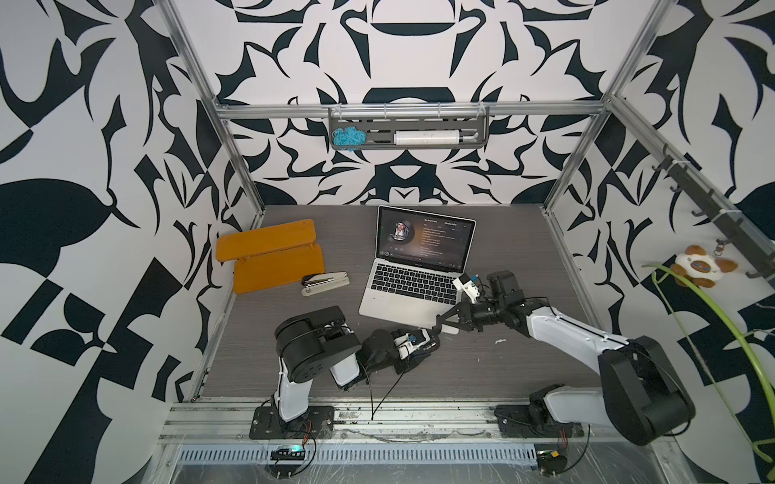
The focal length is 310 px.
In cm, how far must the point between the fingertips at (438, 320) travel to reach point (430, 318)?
10.5
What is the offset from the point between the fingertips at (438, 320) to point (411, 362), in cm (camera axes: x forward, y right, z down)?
-1.6, -7.4, 10.4
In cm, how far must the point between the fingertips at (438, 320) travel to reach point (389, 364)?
16.9
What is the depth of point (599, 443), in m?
0.72
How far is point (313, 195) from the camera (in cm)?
121.8
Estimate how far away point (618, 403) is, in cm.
44.0
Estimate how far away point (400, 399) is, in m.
0.79
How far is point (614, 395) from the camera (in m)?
0.44
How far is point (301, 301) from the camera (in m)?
0.96
